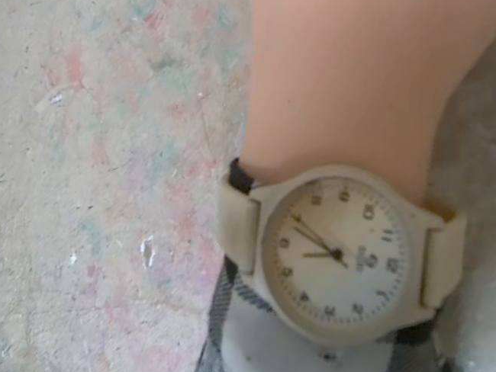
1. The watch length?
1.9 inches
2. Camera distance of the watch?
4.0 inches
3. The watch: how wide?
1.3 inches
